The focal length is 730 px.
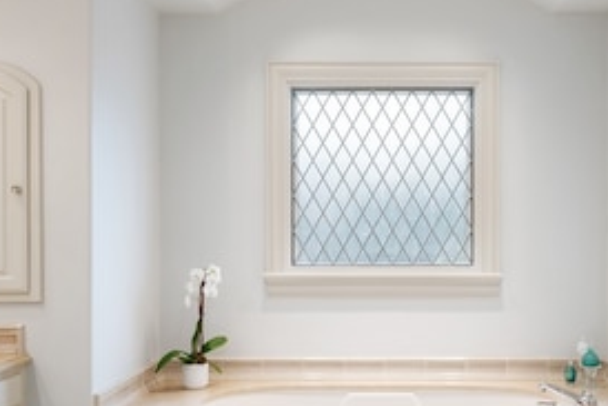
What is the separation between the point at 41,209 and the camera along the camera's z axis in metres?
3.06

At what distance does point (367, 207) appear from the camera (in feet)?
12.7

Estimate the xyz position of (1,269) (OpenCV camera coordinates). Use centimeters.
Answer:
(-123, 28, 306)

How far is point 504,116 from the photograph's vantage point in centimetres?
376

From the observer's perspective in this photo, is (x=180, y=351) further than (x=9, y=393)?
Yes

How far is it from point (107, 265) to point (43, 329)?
0.37m

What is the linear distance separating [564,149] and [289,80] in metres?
1.46

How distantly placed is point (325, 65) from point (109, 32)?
1093 mm

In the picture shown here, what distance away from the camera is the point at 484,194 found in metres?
3.73

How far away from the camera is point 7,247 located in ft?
10.1

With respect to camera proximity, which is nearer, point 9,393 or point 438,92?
point 9,393

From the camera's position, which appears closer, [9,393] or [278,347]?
[9,393]

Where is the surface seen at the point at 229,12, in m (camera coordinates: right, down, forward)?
(-0.37, -0.96, 3.90)

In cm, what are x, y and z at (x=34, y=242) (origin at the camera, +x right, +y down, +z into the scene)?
(-109, 17, 305)

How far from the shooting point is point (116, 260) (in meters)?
3.28

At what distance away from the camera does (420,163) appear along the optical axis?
3859 mm

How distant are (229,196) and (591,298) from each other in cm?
195

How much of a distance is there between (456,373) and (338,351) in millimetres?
619

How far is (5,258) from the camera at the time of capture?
121 inches

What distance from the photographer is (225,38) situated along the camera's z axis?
12.8 ft

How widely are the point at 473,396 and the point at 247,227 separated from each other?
144cm
